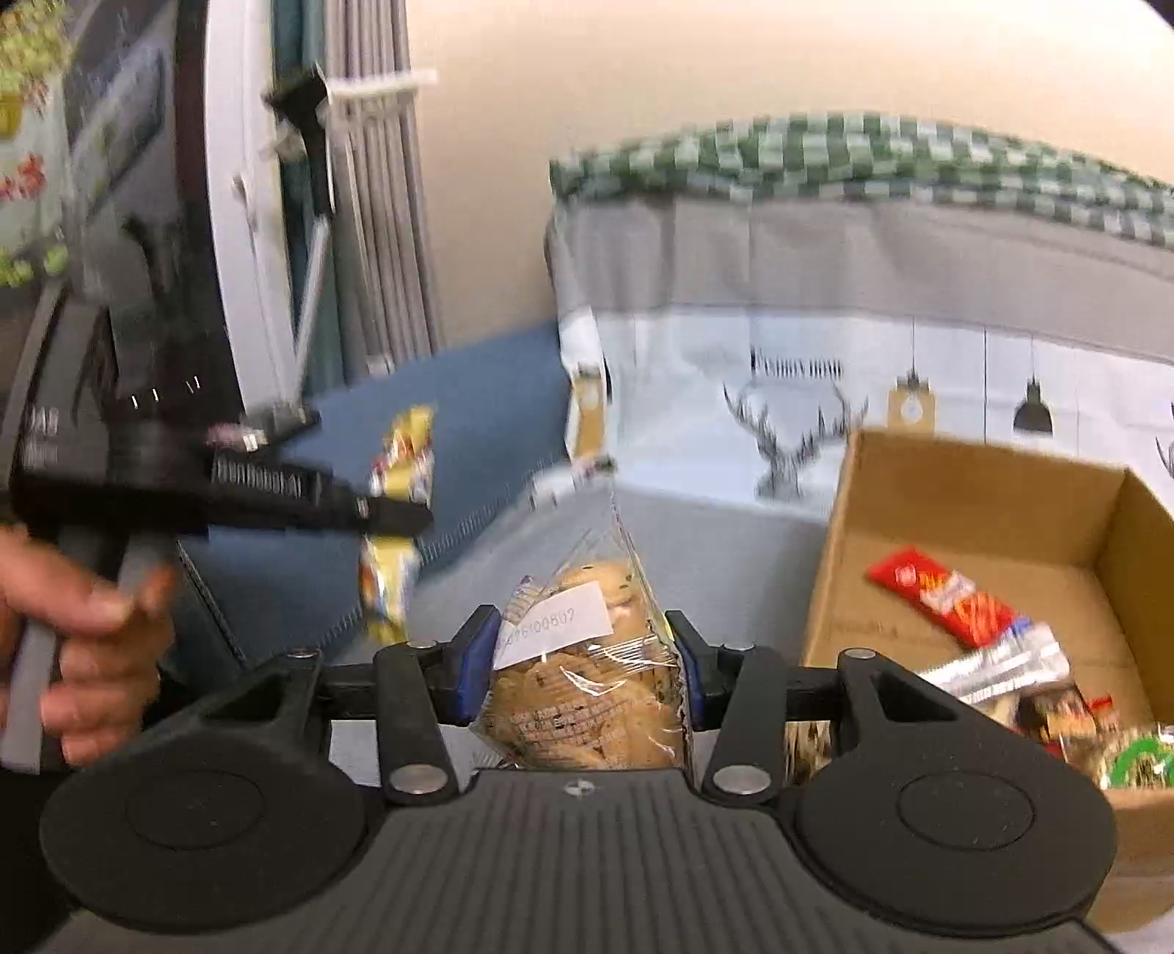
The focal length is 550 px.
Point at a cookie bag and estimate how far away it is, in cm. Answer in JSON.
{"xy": [588, 677], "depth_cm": 10.8}
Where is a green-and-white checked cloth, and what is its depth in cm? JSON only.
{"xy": [837, 153], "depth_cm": 56.3}
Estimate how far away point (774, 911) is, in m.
0.036
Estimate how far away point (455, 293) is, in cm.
109.2
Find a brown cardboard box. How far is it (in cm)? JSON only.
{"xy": [1025, 555], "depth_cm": 37.2}
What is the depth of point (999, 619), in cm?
30.6
